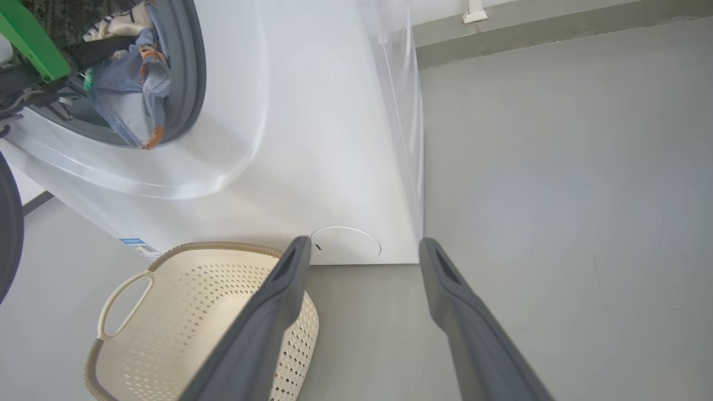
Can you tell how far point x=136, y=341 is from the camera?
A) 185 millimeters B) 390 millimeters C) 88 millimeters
B)
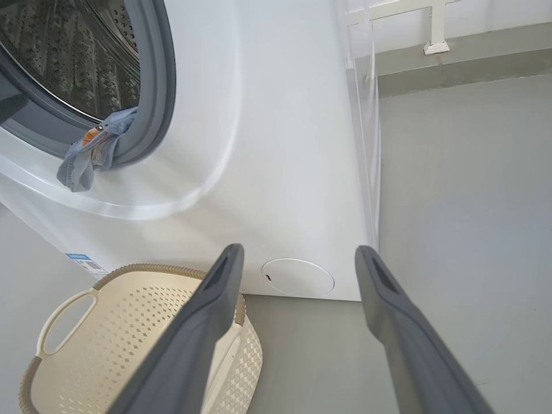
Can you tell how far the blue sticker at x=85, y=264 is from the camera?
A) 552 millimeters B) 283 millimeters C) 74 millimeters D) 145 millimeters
A)
